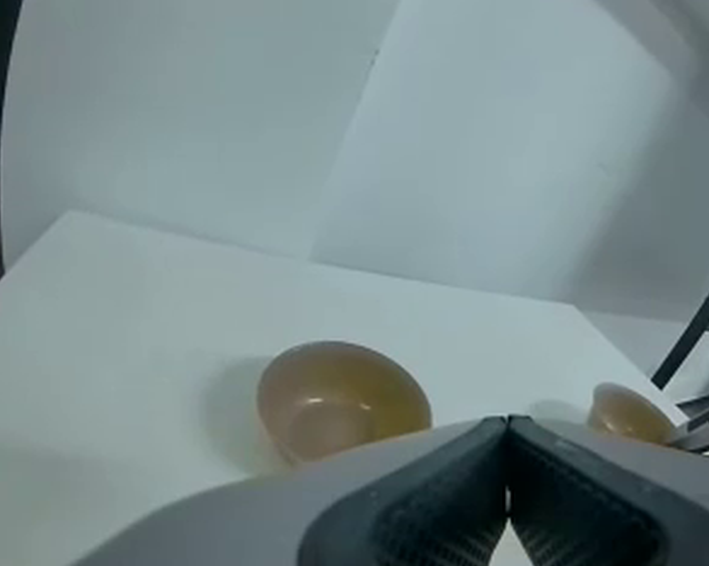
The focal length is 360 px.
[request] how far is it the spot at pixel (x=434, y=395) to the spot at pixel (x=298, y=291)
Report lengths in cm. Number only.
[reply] 19.3
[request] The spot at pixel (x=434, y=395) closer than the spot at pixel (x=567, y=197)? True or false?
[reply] True
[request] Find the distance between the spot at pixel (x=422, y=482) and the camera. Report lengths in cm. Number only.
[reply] 7.3
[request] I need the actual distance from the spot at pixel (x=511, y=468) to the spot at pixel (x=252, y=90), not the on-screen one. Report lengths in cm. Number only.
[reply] 41.7
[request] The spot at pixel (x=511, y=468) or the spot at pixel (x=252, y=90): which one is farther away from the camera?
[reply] spot at pixel (x=252, y=90)
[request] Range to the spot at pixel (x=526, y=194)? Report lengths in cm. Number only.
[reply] 68.5
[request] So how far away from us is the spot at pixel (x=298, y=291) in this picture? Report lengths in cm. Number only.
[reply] 44.3
